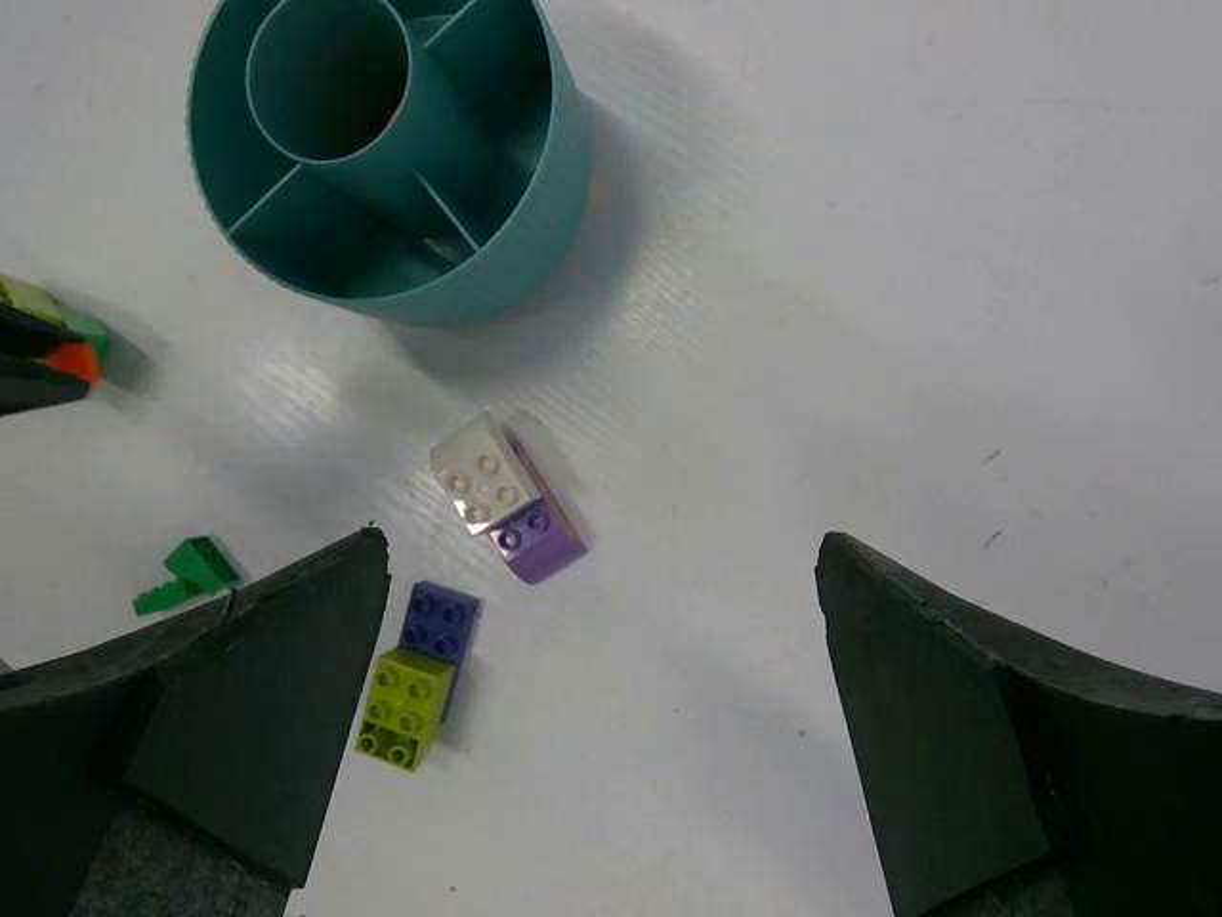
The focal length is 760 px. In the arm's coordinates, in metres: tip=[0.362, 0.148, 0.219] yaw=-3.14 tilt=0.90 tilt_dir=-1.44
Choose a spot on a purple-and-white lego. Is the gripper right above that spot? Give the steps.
Purple-and-white lego: at (505, 497)
Where the gripper would land: (693, 502)
Error right in the image ≈ -0.079 m
Error up in the image ≈ 0.002 m
Image right, in the arm's axes = (cos(yaw), sin(yaw)) = (cos(-3.14), sin(-3.14)) = (-1.000, -0.002)
Image up, in the arm's axes = (-sin(yaw), cos(yaw)) = (0.002, -1.000)
Move = error right * image right + error up * image up = -0.079 * (-1.000, -0.002) + 0.002 * (0.002, -1.000) = (0.079, -0.002) m
Target = tip + move = (0.362, 0.148) + (0.079, -0.002) = (0.441, 0.146) m
Distance to move = sqrt(0.079^2 + (-0.002)^2) = 0.079 m
Lined up (within 0.02 m)? 0.079 >= 0.02, so no
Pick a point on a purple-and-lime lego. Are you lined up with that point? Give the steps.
Purple-and-lime lego: at (422, 673)
Where the gripper would land: (693, 502)
Error right in the image ≈ -0.123 m
Error up in the image ≈ -0.080 m
Image right, in the arm's axes = (cos(yaw), sin(yaw)) = (cos(-3.14), sin(-3.14)) = (-1.000, -0.002)
Image up, in the arm's axes = (-sin(yaw), cos(yaw)) = (0.002, -1.000)
Move = error right * image right + error up * image up = -0.123 * (-1.000, -0.002) + (-0.080) * (0.002, -1.000) = (0.123, 0.080) m
Target = tip + move = (0.362, 0.148) + (0.123, 0.080) = (0.485, 0.228) m
Distance to move = sqrt(0.123^2 + 0.080^2) = 0.147 m
Lined up (within 0.02 m)? 0.147 >= 0.02, so no
